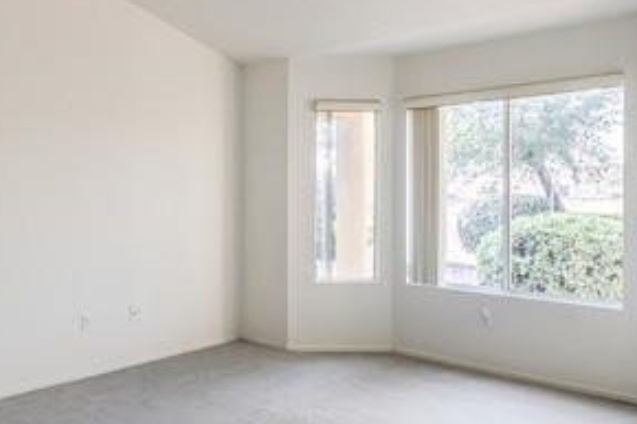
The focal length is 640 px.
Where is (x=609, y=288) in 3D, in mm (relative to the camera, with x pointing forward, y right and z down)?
(4876, 1928, 517)

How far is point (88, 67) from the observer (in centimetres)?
444

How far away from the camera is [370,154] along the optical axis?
5.69 metres

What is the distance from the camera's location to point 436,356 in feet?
18.1

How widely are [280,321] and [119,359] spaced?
148 centimetres

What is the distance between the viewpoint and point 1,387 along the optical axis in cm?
393

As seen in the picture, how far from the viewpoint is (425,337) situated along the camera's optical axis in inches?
219

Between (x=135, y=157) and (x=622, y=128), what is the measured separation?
11.2 feet

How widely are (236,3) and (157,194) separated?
162 centimetres

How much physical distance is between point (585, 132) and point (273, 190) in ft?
7.81

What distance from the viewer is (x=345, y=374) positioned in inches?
195

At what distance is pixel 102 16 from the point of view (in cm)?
452

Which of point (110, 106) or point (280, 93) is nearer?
point (110, 106)

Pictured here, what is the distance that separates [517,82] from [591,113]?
540 millimetres

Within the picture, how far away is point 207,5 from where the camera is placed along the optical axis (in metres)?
4.65

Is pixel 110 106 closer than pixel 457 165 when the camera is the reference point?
Yes

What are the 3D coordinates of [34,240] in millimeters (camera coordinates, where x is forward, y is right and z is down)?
(4105, -1950, 198)

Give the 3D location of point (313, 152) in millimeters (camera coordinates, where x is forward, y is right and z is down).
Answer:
(5630, -82, -520)

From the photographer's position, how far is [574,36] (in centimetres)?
487

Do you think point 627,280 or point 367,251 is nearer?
point 627,280

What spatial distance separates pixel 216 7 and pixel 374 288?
2.70 metres
